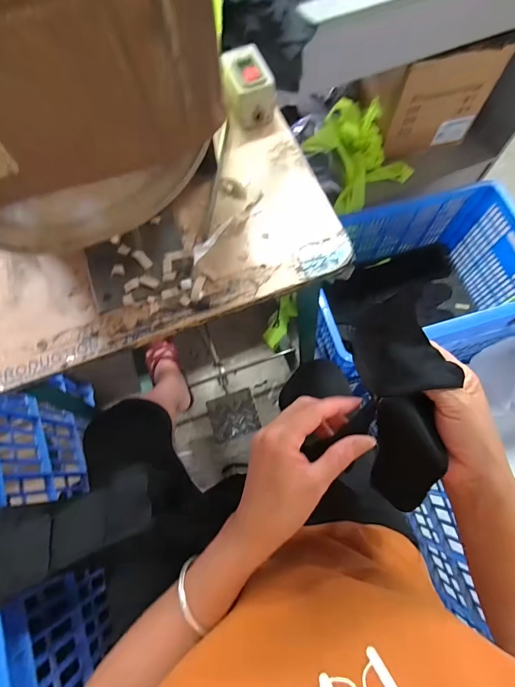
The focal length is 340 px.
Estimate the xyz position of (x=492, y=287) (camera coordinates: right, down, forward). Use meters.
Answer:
(0.719, -0.171, 1.047)

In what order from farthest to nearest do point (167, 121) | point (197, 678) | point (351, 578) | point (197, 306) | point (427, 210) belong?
point (427, 210), point (197, 306), point (351, 578), point (197, 678), point (167, 121)

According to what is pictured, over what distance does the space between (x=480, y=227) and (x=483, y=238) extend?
0.107 ft

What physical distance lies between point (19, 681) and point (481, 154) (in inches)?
61.49

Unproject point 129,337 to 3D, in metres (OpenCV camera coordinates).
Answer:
(-0.145, -0.007, 0.388)

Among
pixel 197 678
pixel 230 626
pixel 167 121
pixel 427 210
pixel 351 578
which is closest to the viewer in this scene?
pixel 167 121

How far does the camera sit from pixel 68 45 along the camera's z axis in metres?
0.15

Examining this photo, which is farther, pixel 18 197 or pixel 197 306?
pixel 197 306

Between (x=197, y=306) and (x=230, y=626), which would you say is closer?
(x=230, y=626)

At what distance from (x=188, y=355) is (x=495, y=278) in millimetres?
973

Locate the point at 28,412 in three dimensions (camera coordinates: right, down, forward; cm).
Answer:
(-46.1, 13.9, 68.9)

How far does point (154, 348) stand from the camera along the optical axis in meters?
0.95

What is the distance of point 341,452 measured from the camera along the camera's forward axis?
284 millimetres

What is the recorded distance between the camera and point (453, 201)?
0.99 meters

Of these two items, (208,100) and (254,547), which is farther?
(254,547)

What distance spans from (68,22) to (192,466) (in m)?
1.02

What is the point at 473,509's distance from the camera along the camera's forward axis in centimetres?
29.9

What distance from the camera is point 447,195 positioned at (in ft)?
3.19

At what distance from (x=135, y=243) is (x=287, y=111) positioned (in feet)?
3.06

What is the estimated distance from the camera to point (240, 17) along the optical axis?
488mm

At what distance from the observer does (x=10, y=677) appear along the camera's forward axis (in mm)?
426

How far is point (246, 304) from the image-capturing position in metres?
0.40

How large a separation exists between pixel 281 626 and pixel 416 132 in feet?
3.97
